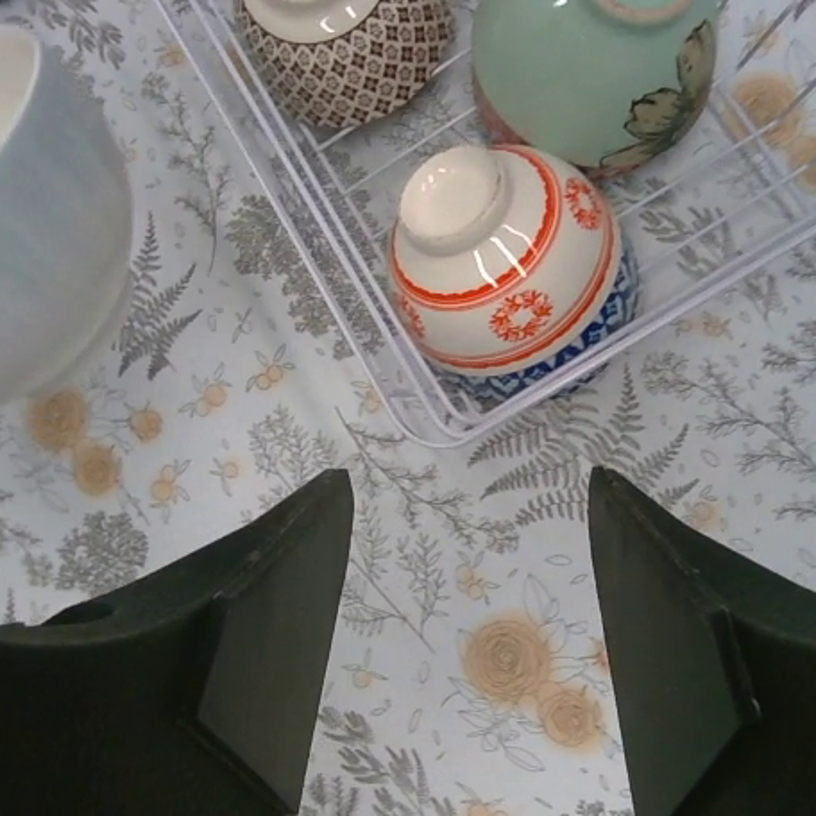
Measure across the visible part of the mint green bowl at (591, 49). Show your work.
Real span: about 10.9 cm
Edges: (473, 67), (713, 67)
Span in the image = 713 - 473 = 240 px
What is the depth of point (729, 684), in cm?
6.6
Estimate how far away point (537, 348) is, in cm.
30.2
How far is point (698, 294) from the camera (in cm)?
35.4
